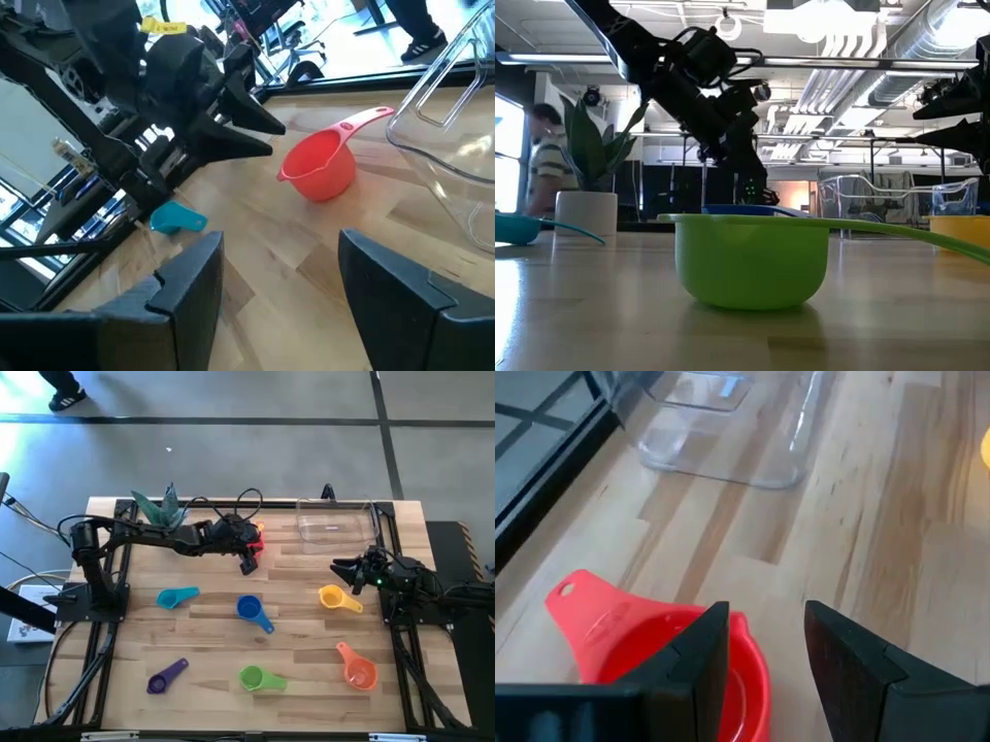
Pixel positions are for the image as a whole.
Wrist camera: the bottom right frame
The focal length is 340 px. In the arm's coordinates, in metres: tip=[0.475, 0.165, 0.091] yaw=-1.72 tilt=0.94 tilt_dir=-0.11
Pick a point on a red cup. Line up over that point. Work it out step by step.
Red cup: pixel (638, 643)
Going straight down, the gripper lands at: (769, 662)
Gap right in the picture ≈ -0.063 m
Gap up in the picture ≈ 0.012 m
Picture right, in the arm's axes = (cos(yaw), sin(yaw)) = (cos(-1.72), sin(-1.72)) = (-0.149, -0.989)
Picture up, in the arm's axes = (-sin(yaw), cos(yaw)) = (0.989, -0.149)
Move = gap right · picture right + gap up · picture up = -0.063 · (-0.149, -0.989) + 0.012 · (0.989, -0.149) = (0.021, 0.061) m
Goal = tip + move = (0.475, 0.165) + (0.021, 0.061) = (0.496, 0.226) m
Distance to move = √(0.021² + 0.061²) = 0.065 m
Lined up to begin with (within 0.02 m)? 0.065 ≥ 0.02, so no
